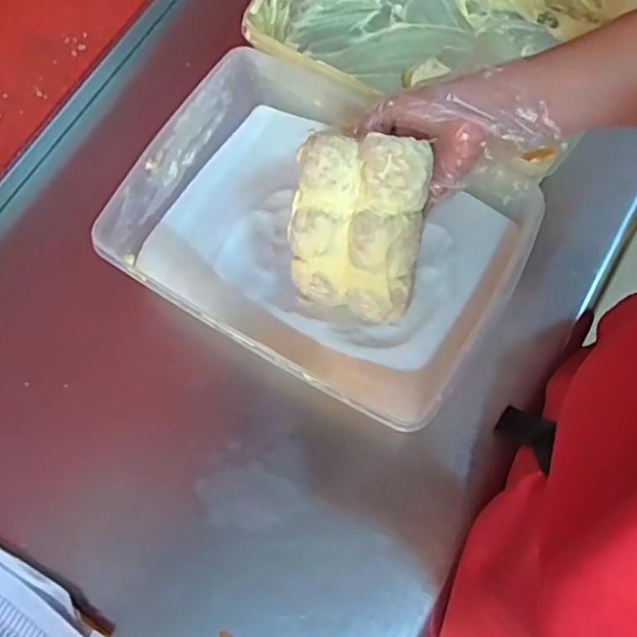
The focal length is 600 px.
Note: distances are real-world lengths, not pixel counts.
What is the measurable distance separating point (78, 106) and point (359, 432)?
472 millimetres

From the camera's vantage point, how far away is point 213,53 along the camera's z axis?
700 millimetres

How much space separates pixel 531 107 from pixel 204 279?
12.29 inches

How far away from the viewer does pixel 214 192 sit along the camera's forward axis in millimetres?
615

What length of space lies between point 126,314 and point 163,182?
0.444ft

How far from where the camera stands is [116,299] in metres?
0.615

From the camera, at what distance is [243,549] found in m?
0.527

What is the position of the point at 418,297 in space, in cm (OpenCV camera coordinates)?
(9.1, -1.9, 53.4)

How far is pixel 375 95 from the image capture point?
21.34 inches

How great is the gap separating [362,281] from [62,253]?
339 millimetres

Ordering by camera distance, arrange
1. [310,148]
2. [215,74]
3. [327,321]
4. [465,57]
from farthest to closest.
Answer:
[465,57]
[215,74]
[327,321]
[310,148]

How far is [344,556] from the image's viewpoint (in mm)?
520

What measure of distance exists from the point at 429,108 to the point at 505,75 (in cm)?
6.2

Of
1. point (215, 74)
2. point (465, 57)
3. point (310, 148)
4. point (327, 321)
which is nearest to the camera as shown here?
point (310, 148)

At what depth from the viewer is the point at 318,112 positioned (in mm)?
597

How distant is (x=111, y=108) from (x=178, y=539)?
45.8 centimetres

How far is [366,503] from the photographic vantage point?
530mm

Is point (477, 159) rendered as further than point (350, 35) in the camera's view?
No

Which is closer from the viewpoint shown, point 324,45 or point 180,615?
point 180,615

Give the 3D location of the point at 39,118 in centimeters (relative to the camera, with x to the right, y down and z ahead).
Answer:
(-29.1, -21.0, 64.6)

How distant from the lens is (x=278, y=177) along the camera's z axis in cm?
58.9

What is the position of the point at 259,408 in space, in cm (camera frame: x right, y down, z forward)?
(-5.3, 8.4, 56.0)
